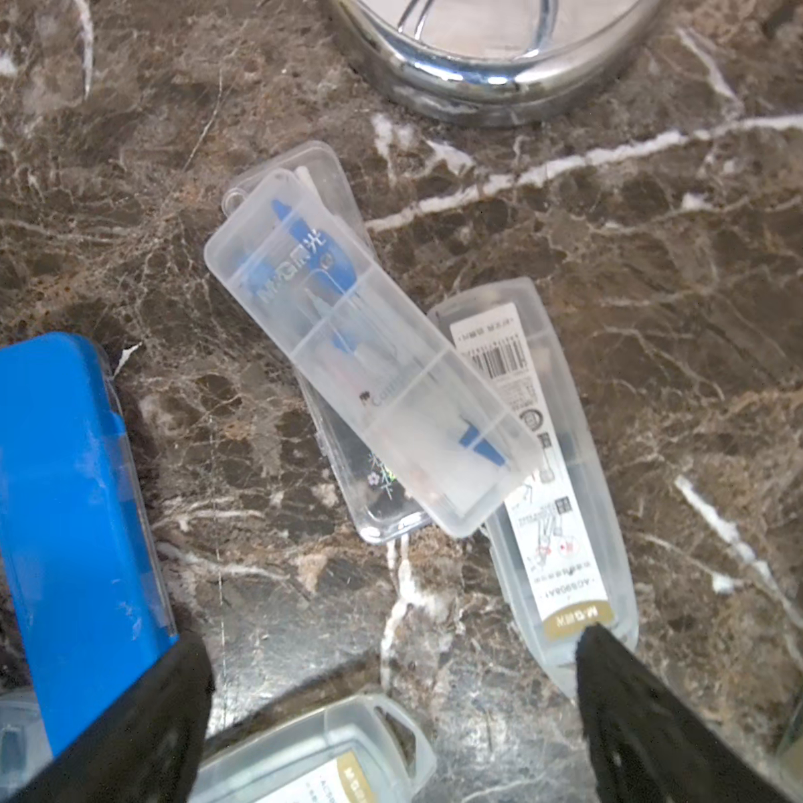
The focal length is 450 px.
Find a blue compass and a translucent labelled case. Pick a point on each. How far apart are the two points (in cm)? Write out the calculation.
Blue compass: at (361, 348), depth ~ 14.4 cm
Translucent labelled case: at (549, 486), depth ~ 15.8 cm
Offset across the image ~ 7.8 cm
Depth offset = 15.8 - 14.4 = 1.4 cm
Distance = sqrt(offset across the image**2 + depth offset**2) = sqrt(7.8**2 + 1.4**2) = 7.9 cm
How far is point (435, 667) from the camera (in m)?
0.178
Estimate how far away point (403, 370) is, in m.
0.143
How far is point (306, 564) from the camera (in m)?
0.180
